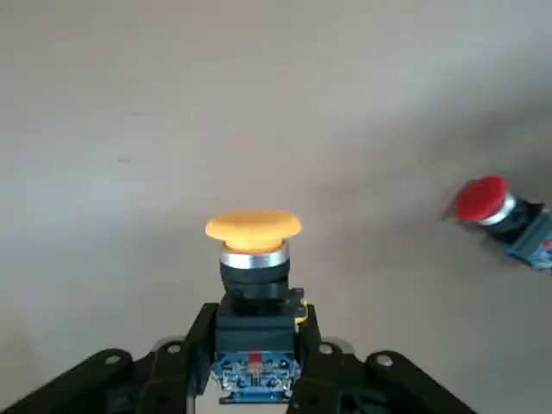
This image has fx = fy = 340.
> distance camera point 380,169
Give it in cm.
Roughly 26.0cm from the viewpoint.
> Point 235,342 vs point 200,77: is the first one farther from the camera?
no
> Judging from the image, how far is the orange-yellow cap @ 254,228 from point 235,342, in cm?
They're about 4.4cm apart.
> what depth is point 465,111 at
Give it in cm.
Depth: 25.2cm.
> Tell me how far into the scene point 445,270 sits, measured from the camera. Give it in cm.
Point 445,270 sits about 27.1cm away.
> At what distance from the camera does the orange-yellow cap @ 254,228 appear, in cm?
Roughly 12.5cm.
